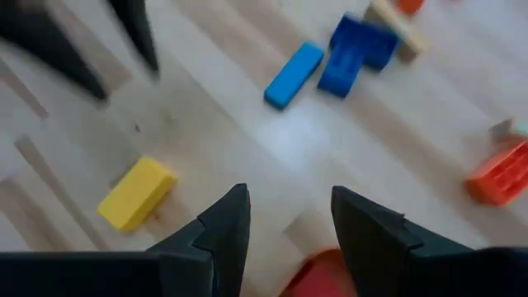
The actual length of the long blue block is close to 7.8 centimetres.
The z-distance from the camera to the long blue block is 27.1 centimetres.
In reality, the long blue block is 2.7 centimetres wide.
